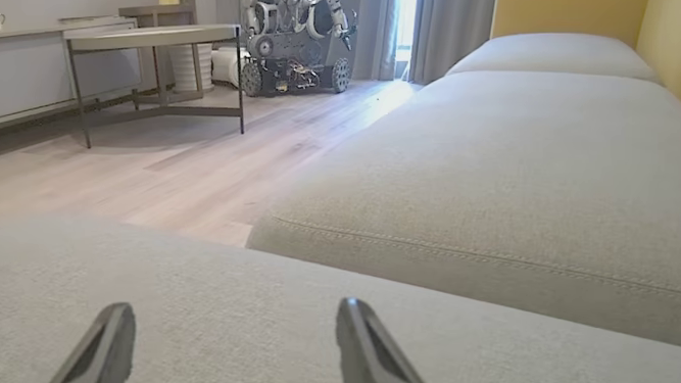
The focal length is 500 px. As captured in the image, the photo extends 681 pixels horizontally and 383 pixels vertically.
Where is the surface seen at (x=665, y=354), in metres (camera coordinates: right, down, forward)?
(0.184, 0.095, 0.316)

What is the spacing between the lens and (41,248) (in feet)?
1.342

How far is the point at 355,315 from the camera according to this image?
9.9cm

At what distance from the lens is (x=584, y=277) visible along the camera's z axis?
49.2 cm

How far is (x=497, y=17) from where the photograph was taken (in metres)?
2.788

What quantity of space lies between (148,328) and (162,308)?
0.98 inches

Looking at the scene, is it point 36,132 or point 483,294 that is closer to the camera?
point 483,294

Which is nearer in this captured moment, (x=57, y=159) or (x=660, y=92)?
(x=660, y=92)

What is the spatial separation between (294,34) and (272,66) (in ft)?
0.830

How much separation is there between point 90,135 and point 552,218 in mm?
2361

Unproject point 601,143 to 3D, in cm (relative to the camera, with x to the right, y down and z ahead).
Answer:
(34.3, -5.9, 77.7)

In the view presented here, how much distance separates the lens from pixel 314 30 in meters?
3.425

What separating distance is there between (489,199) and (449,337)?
0.300m

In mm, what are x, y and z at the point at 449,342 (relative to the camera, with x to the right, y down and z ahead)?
(63, 88, 301)

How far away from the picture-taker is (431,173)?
0.643 meters

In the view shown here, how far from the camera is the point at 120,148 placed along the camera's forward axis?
2.134m

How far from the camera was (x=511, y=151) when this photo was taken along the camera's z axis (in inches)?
28.16

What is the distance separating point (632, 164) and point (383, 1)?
3.231m

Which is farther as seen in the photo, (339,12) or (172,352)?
(339,12)

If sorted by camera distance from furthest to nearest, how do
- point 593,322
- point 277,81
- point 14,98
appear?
point 277,81 > point 14,98 > point 593,322

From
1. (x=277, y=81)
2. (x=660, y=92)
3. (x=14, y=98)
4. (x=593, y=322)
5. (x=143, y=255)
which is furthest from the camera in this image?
(x=277, y=81)

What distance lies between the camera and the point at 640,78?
1485 millimetres

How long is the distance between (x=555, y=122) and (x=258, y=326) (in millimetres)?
720
